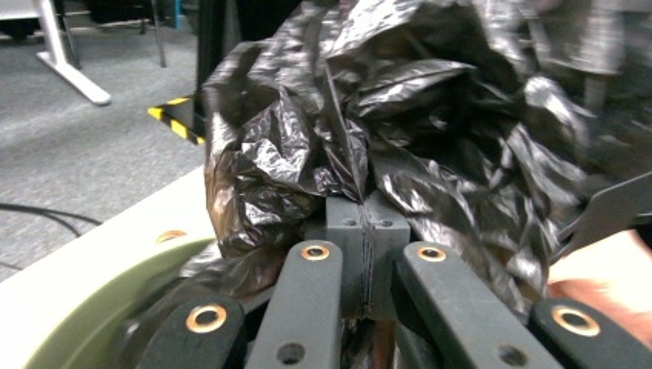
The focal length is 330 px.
In camera coordinates, the surface at (105, 208) has a depth of 1.20 m.
In camera coordinates, the surface at (108, 143) has a depth of 1.44 m.
In camera coordinates, the surface at (37, 36) has a depth of 1.85 m.
